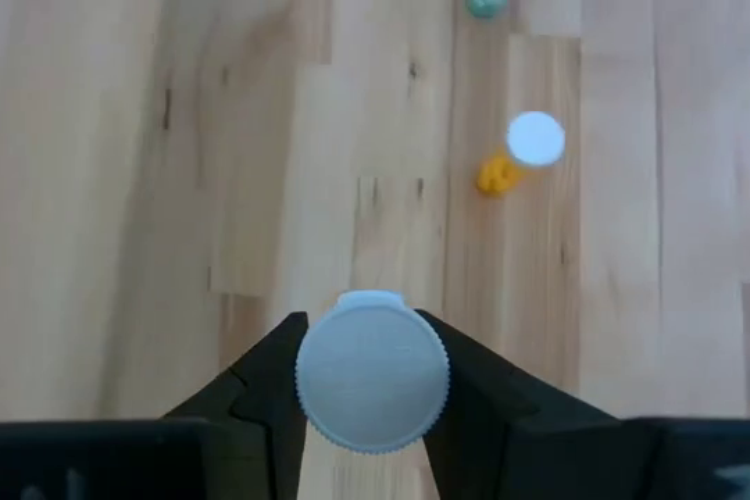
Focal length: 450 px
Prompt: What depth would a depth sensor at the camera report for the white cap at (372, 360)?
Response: 7.6 cm

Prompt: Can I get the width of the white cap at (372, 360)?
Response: 2.6 cm

